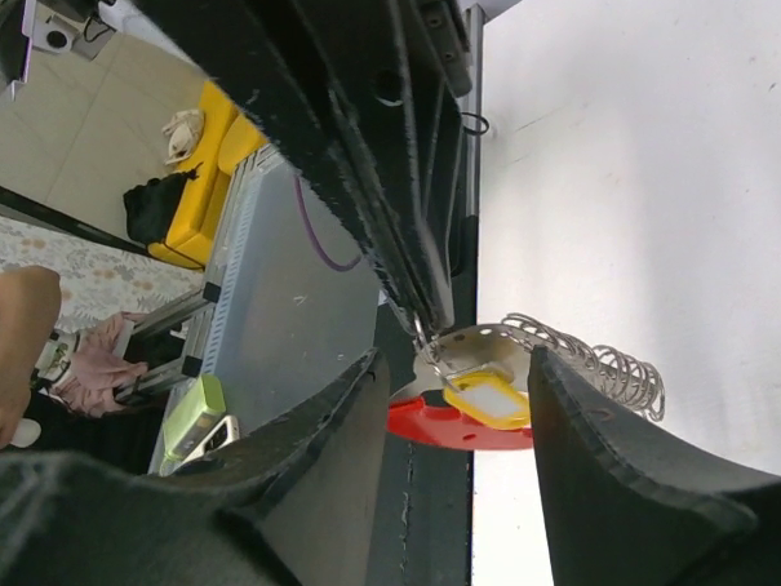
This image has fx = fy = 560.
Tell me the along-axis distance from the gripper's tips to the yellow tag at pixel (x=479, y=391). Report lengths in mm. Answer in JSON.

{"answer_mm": 18}

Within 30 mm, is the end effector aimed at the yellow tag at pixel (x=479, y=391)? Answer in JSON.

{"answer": false}

